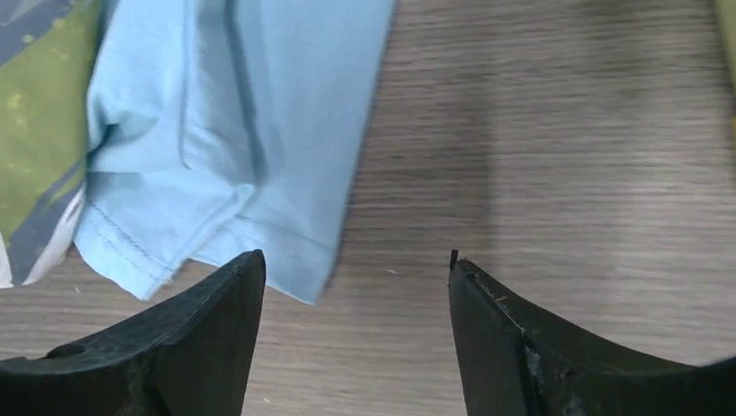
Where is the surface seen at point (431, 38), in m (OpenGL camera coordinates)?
(0.020, 0.054, -0.155)

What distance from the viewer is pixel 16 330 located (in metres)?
0.218

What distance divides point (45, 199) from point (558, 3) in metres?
0.173

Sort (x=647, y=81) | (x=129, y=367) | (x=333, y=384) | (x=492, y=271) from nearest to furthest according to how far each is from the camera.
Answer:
1. (x=129, y=367)
2. (x=647, y=81)
3. (x=492, y=271)
4. (x=333, y=384)

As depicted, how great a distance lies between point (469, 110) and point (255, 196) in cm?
8.1

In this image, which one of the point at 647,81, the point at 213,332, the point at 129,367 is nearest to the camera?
the point at 129,367

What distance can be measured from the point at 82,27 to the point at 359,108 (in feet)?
0.291

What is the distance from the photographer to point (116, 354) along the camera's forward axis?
0.073 metres

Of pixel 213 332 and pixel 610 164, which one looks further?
pixel 610 164

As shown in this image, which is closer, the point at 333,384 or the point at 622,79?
the point at 622,79

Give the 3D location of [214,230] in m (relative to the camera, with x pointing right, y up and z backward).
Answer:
(-0.058, -0.009, -0.181)

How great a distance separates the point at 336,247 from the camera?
17.4cm

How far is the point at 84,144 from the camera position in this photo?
15.8 centimetres

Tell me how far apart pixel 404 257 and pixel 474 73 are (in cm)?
6.5

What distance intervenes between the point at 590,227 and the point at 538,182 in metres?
0.022

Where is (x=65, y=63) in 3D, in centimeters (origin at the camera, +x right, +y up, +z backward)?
(-9.2, 4.4, -14.4)

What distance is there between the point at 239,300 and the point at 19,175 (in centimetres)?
8.4

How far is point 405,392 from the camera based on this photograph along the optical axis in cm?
17.8

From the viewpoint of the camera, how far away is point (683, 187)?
0.474ft

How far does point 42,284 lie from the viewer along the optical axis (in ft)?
0.687

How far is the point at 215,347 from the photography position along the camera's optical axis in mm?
103

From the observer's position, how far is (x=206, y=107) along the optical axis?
0.517 ft

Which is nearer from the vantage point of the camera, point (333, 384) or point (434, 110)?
point (434, 110)
